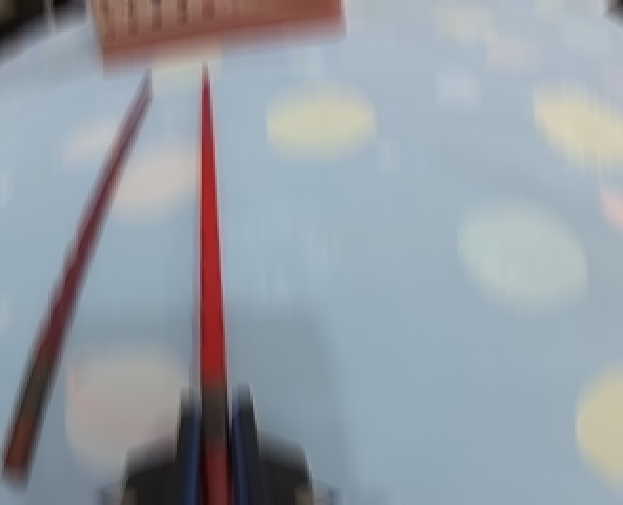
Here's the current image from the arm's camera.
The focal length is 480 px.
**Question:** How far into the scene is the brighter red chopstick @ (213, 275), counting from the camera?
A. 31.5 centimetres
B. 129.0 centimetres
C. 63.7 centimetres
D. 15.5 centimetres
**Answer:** D

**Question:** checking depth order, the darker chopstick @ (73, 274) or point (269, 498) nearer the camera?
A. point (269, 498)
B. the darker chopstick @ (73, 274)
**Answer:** A

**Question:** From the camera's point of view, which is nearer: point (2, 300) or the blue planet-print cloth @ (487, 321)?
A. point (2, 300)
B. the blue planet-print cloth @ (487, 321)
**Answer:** B

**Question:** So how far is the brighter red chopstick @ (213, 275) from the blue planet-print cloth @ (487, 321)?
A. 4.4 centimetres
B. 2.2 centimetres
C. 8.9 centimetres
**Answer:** C

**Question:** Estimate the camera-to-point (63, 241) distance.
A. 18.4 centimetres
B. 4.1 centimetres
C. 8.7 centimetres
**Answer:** A

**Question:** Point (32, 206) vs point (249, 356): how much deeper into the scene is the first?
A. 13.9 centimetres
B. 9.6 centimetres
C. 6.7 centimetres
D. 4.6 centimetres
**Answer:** C

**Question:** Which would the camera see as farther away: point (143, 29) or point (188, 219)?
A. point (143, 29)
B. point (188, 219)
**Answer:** A

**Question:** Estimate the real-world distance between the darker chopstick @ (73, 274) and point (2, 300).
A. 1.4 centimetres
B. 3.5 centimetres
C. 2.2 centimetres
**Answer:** B

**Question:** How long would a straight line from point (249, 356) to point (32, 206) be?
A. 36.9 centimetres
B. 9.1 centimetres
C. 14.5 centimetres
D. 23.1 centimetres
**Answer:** C

